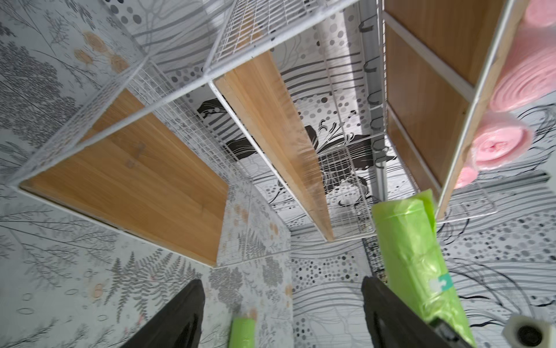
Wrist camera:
Which side of the image would the pink roll @ (502, 140) move toward on its way to the green roll @ (242, 336), the left or the right?
A: left
B: right
A: left
To get the green roll @ (242, 336) over to the pink roll @ (502, 140), would it have to move closer to the camera or farther from the camera?
A: farther
B: closer
B: closer
Looking at the photo, should the gripper move up or down to increase its distance from the pink roll @ (502, 140)?
A: down
B: up
A: down
To reach the pink roll @ (502, 140) in this image, which way should the green roll @ (242, 336) go vertically?
A: up
B: down
A: up
